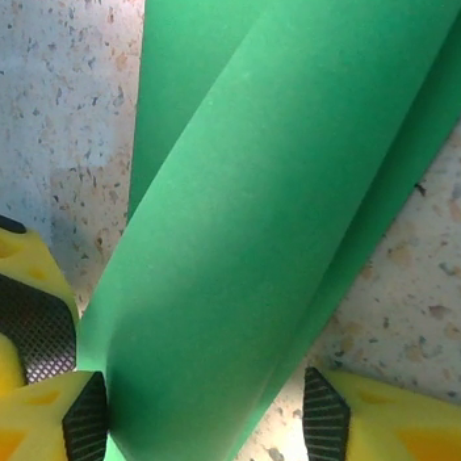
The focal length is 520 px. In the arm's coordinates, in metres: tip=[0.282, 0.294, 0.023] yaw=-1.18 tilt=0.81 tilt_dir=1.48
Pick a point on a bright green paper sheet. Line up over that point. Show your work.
Bright green paper sheet: pixel (309, 76)
Going straight down, the gripper lands at: (206, 397)
Offset right in the image: about 0.023 m
Offset up in the image: about 0.054 m
Image right, in the arm's axes = (cos(yaw), sin(yaw)) = (cos(-1.18), sin(-1.18)) = (0.381, -0.925)
Image up, in the arm's axes = (-sin(yaw), cos(yaw)) = (0.925, 0.381)
Move = offset right * image right + offset up * image up = 0.023 * (0.381, -0.925) + 0.054 * (0.925, 0.381) = (0.059, -0.001) m
New position = tip + move = (0.282, 0.294) + (0.059, -0.001) = (0.341, 0.293) m
Length of the move = sqrt(0.059^2 + (-0.001)^2) = 0.059 m
Lined up before moving (within 0.02 m)? 0.059 >= 0.02, so no
